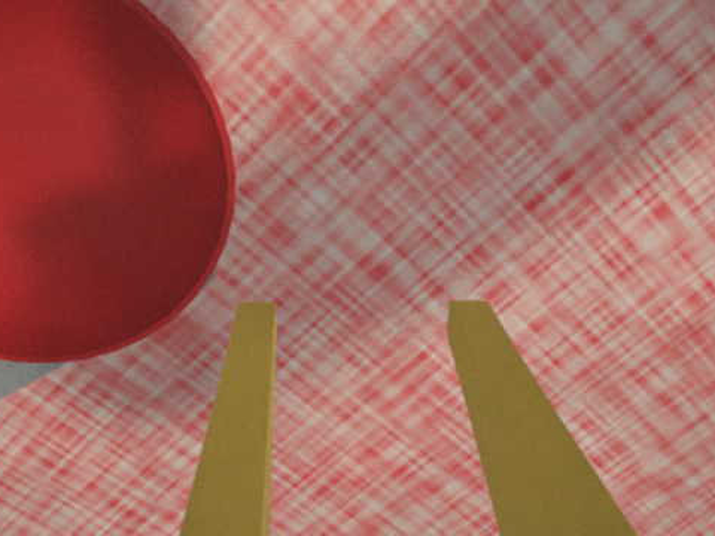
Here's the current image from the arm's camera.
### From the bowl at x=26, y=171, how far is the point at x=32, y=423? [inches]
That's roughly 5.8 inches.

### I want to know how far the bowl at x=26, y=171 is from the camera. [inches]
Somewhere near 12.9 inches.

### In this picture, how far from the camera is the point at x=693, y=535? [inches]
It's about 19.6 inches away.

